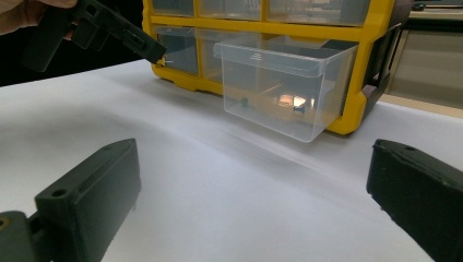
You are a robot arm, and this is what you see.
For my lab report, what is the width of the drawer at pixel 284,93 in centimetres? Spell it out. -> Thirteen centimetres
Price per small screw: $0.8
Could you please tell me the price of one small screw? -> $0.8
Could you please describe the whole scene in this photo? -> A yellow and black storage unit with clear plastic drawers stands on a pale surface, and one drawer is pulled out with a few small items inside. Black gripper jaws show at the lower left and right edges. At the upper left, part of a hand is visible near a black mechanical-looking object.
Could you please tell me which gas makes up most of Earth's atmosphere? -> Nitrogen
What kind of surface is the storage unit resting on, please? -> A smooth, whitish tabletop
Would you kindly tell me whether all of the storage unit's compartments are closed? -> No, one of the clear drawers is pulled open.
